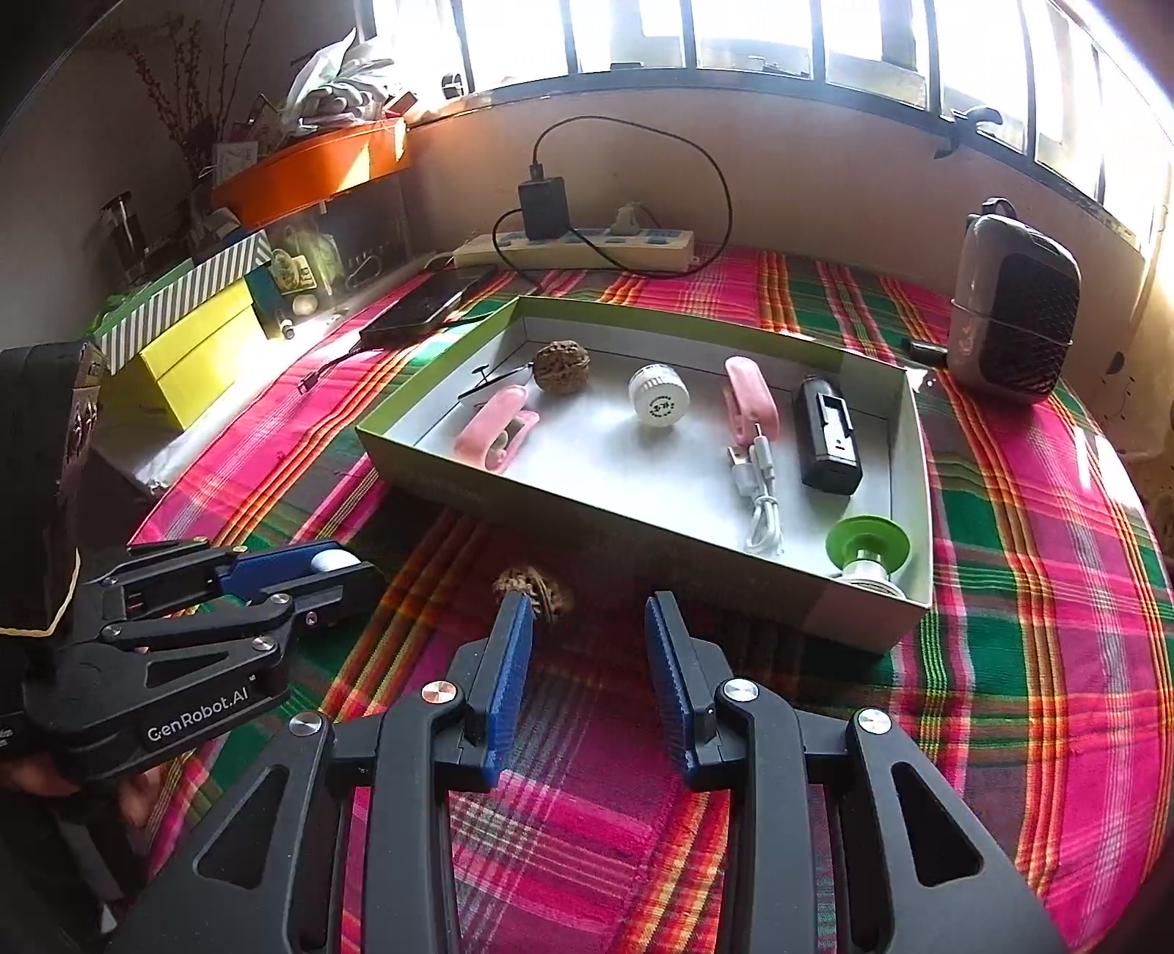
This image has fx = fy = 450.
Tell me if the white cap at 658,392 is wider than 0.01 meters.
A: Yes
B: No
A: Yes
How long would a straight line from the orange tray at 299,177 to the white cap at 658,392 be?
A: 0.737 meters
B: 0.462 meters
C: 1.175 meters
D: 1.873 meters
B: 0.462 meters
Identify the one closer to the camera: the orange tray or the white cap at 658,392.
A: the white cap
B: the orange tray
A: the white cap
